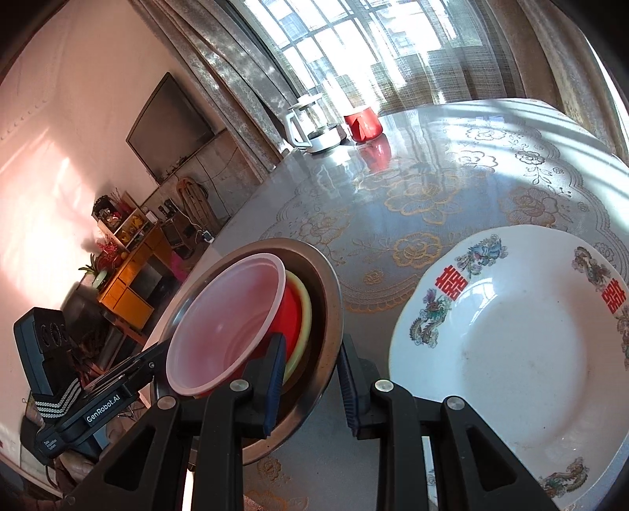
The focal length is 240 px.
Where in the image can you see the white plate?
(511, 346)

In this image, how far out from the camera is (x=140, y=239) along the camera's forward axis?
2.326 meters

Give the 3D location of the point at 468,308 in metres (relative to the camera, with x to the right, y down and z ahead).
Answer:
(0.109, 0.023, 0.139)

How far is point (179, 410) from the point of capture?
0.206ft

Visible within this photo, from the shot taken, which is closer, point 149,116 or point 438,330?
point 438,330

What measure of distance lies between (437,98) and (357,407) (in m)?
1.099

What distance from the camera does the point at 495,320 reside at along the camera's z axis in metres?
0.132

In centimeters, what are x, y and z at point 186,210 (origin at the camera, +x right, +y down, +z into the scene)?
(-109.7, -57.3, 191.8)

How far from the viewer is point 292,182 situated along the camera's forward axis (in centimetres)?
57.9

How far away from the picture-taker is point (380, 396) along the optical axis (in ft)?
0.234

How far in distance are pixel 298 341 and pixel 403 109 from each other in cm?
114.7

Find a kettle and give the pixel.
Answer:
[315,130]

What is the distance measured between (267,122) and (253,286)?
1071 millimetres

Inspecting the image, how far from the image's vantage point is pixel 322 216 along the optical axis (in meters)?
0.390

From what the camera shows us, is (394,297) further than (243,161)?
No

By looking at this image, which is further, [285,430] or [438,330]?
[438,330]

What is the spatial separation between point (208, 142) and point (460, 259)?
1.684 meters

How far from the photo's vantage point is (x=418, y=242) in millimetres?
251

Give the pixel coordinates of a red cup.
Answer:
(364, 122)

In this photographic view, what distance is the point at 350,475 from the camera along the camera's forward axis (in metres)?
0.130
